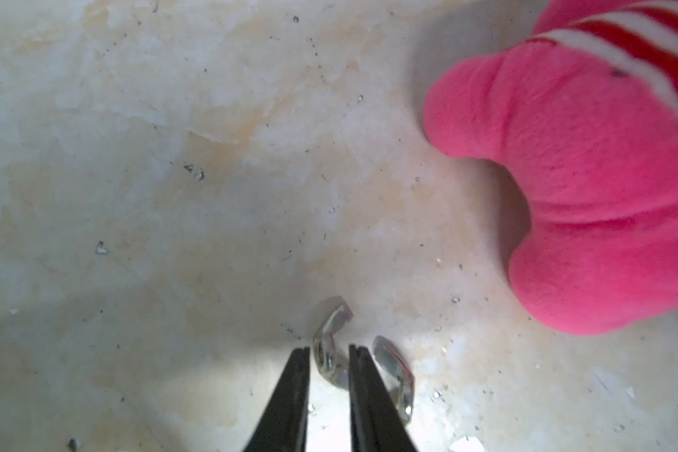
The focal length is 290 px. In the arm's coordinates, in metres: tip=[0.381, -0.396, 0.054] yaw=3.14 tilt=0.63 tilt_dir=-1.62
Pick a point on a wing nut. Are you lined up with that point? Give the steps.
Wing nut: at (330, 354)
Going straight down, the gripper lands at: (335, 331)
Error right in the picture ≈ -0.002 m
Error up in the picture ≈ -0.009 m
Picture right, in the arm's axes = (cos(yaw), sin(yaw)) = (cos(3.14), sin(3.14)) = (-1.000, 0.002)
Picture up, in the arm's axes = (-sin(yaw), cos(yaw)) = (-0.002, -1.000)
Move = error right × picture right + error up × picture up = -0.002 × (-1.000, 0.002) + (-0.009) × (-0.002, -1.000) = (0.002, 0.009) m
Goal = tip + move = (0.381, -0.396) + (0.002, 0.009) = (0.383, -0.387) m
Length of the move = √(0.002² + 0.009²) = 0.009 m
Lined up (within 0.02 m)? 0.009 < 0.02, so yes
